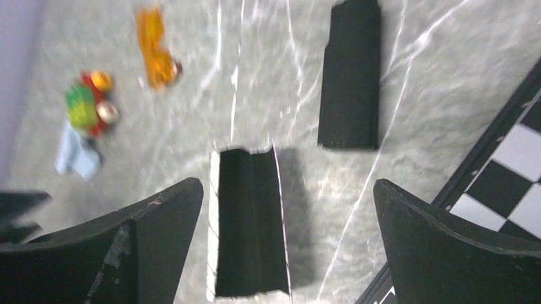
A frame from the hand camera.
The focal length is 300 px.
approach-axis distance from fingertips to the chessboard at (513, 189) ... 47 millimeters
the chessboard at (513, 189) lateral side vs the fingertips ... Right
